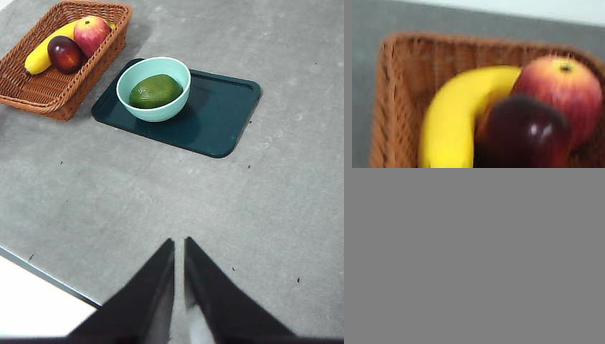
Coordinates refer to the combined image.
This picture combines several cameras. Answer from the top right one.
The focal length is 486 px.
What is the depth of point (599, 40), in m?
0.676
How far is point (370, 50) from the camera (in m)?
0.540
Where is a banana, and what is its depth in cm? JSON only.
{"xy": [449, 134], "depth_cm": 31.4}
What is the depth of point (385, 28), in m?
0.607
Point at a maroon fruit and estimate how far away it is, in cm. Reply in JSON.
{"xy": [521, 143], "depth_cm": 30.6}
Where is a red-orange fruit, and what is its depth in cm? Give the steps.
Location: (559, 91)
Edges: (531, 62), (595, 124)
Span in the image = √((595 - 531)² + (124 - 62)²) = 89 px
Real span ≈ 6.7 cm
Distance from the camera = focal length · real span / span in the image = 486 · 6.7 / 89 = 36.6 cm
